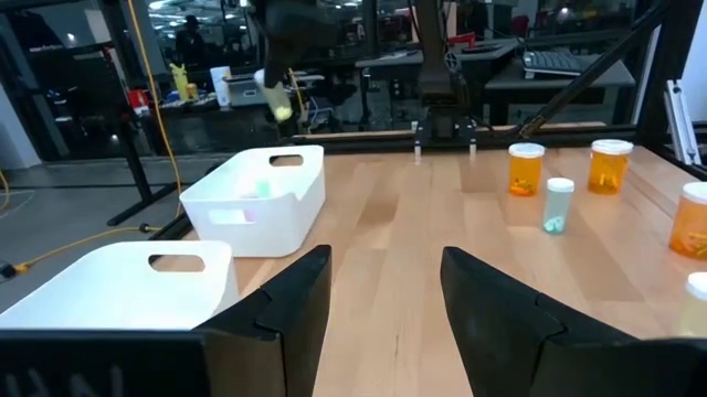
### Would the centre of the photo get closer to the orange bottle at (688, 236) if the orange bottle at (688, 236) were nudged slightly leftward?
1. no
2. yes
2

### Poking the pale yellow bottle at (688, 313) so it moves away from the image's vertical centre line: right or left side?
1. left
2. right
1

### Cropping in from just one edge, from which edge, top or bottom, would the pale yellow bottle at (688, 313) survive longer than the orange bottle at (688, 236)?
1. bottom
2. top
2

### If you index the photo as a matrix with rows counted from the top, does the orange bottle at (688, 236) sit in a later row than the pale yellow bottle at (688, 313)?
1. yes
2. no
2

### Sorting the image centre and the pale yellow bottle at (688, 313) by x ascending, which comes first, the centre or the object?
1. the centre
2. the object
1

